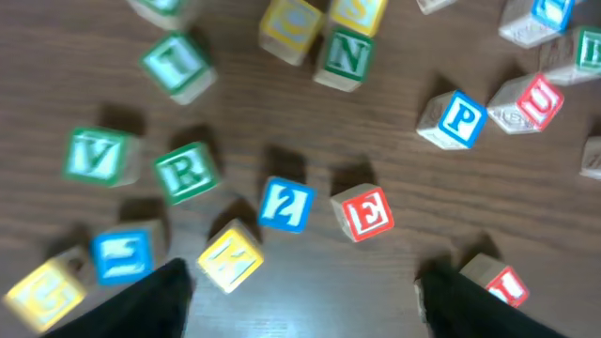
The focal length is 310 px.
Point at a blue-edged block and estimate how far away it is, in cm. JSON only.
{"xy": [288, 196], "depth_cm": 19.2}
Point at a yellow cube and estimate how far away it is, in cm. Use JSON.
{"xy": [47, 295], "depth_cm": 17.4}
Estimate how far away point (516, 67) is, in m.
0.25
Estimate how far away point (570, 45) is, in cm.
22.5
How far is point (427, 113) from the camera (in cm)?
22.8
